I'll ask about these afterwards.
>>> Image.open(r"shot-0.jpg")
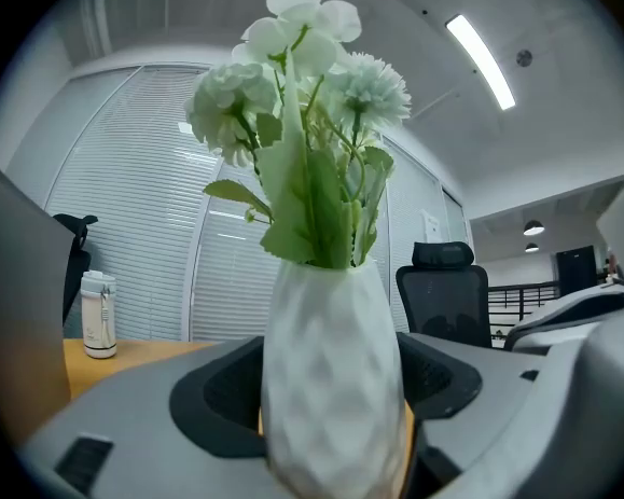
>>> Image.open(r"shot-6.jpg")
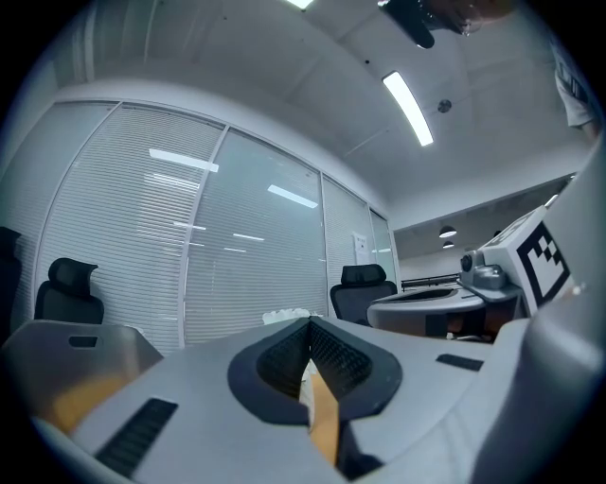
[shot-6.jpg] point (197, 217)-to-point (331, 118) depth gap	114.4 cm
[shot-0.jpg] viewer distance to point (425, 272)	69.8 cm
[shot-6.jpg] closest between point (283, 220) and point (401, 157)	Point (283, 220)
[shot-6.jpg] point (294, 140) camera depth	141.1 cm
